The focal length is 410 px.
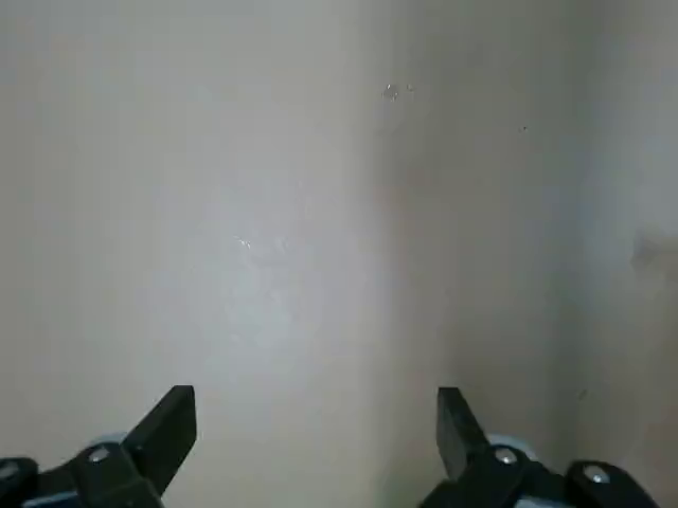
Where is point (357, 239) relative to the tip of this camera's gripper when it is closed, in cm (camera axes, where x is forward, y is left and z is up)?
(39.3, -3.0, 7.8)

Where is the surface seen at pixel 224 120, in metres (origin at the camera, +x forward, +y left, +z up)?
(0.518, 0.148, 0.177)

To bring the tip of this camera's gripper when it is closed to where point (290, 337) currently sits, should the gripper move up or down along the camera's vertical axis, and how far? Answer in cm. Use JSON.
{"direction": "down", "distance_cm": 5.8}

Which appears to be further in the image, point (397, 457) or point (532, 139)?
point (397, 457)

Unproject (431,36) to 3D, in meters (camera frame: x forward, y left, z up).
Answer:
(0.499, -0.111, 0.274)

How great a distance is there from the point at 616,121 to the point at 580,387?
372 millimetres

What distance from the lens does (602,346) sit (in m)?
0.582

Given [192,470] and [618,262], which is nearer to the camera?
[618,262]

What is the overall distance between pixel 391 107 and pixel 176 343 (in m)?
0.433

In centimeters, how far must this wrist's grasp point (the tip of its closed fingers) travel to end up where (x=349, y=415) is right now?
48.0

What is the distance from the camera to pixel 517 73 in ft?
1.667

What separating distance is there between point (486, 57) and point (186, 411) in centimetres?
52.9

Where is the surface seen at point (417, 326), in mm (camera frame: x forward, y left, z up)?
(574, -108, -93)

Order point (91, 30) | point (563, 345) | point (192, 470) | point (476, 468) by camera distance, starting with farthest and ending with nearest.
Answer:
point (192, 470), point (563, 345), point (91, 30), point (476, 468)

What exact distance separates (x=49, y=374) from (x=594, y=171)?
2.640 ft

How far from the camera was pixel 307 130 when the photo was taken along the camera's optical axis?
1.709 ft

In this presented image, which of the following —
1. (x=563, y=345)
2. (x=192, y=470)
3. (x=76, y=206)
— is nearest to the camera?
(x=76, y=206)

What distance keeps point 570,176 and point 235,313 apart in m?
0.484

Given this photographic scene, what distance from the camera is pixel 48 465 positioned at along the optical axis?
2.024 feet

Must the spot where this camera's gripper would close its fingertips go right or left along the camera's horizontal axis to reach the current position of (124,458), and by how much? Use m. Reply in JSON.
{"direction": "left", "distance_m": 0.043}

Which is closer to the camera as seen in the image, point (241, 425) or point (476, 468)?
point (476, 468)

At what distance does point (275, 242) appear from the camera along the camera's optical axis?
1.804 ft

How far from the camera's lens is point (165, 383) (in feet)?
1.938

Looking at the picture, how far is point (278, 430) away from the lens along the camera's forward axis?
23.85 inches

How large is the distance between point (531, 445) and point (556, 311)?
212 mm

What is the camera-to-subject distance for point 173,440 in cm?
12.4

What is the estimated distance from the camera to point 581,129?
0.522 meters
